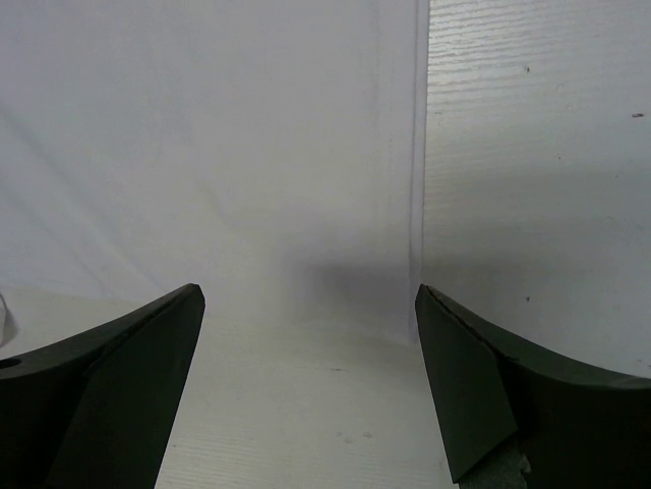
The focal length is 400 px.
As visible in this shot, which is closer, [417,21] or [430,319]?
[430,319]

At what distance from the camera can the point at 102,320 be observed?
308 mm

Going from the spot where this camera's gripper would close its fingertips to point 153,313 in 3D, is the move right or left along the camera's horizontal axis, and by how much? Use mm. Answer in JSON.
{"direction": "left", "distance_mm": 42}

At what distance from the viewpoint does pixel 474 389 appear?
3.70 inches

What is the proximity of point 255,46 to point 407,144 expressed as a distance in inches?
3.81

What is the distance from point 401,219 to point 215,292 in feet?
0.442

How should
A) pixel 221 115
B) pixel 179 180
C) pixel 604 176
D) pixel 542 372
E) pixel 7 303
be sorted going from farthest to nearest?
pixel 7 303, pixel 179 180, pixel 221 115, pixel 604 176, pixel 542 372

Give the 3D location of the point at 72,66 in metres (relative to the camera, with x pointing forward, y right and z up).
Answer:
(0.248, -0.159, 0.116)

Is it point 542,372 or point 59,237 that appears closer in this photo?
point 542,372

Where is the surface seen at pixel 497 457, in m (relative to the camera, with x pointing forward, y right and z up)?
(0.082, 0.036, -0.043)

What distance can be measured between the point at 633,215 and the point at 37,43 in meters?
0.354

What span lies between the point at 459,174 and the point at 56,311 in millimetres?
322

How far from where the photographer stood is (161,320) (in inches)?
4.43

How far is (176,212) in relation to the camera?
0.259 m

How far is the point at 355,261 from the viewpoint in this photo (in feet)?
0.764

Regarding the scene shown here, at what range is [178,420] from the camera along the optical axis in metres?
0.318

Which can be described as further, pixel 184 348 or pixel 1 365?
pixel 184 348

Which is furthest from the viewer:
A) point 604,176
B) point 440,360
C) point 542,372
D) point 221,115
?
point 221,115

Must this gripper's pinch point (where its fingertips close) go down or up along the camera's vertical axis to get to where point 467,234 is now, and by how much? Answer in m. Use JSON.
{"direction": "up", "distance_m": 0.025}

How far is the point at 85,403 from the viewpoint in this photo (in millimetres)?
77

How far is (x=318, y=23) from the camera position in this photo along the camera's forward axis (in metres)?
0.200

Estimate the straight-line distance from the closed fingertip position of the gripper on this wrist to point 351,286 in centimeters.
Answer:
9.2

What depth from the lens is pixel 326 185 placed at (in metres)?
0.224

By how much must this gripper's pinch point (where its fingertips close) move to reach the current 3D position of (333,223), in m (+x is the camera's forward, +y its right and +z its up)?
(0.081, 0.011, 0.032)

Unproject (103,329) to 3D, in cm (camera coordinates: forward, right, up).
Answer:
(9.9, -5.6, -2.0)

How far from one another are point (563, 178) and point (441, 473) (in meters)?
0.198

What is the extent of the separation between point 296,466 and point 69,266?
9.00 inches
